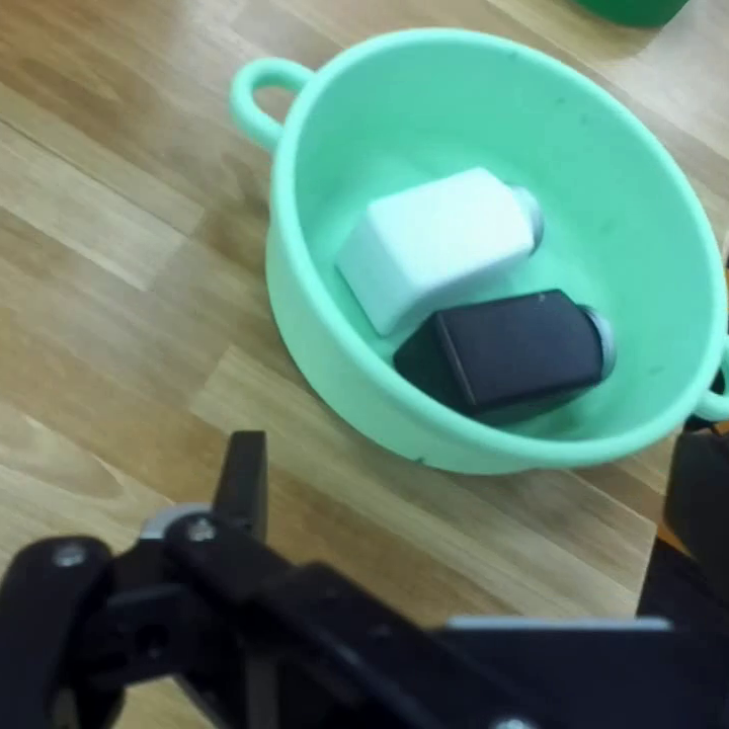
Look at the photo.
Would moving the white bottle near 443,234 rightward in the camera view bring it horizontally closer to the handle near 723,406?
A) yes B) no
A

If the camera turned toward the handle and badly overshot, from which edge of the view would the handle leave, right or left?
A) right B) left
B

